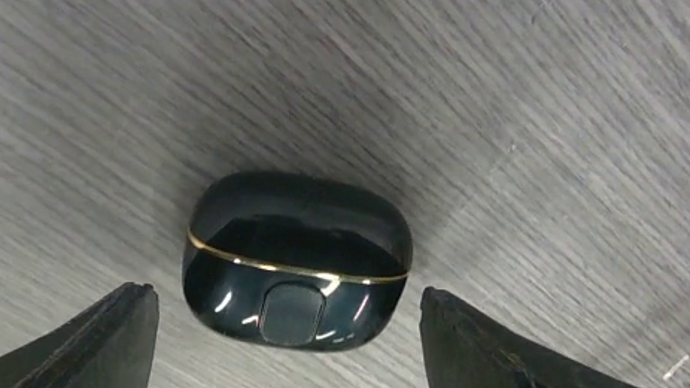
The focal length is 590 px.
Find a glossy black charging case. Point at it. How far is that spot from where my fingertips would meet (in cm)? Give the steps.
Where the fingertips would meet: at (287, 297), depth: about 14.9 cm
Glossy black charging case: at (297, 260), depth: about 12.9 cm
Forward = object depth - fingertip depth = 12.9 - 14.9 = -2.0 cm
Right of the fingertips: about 0.3 cm
Down from the fingertips: about -1.1 cm
Straight-line distance = sqrt(forward^2 + right^2 + down^2) = sqrt((-2.0)^2 + 0.3^2 + (-1.1)^2) = 2.3 cm
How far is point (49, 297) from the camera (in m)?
0.162
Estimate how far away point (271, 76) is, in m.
0.130
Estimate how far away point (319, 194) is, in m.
0.130
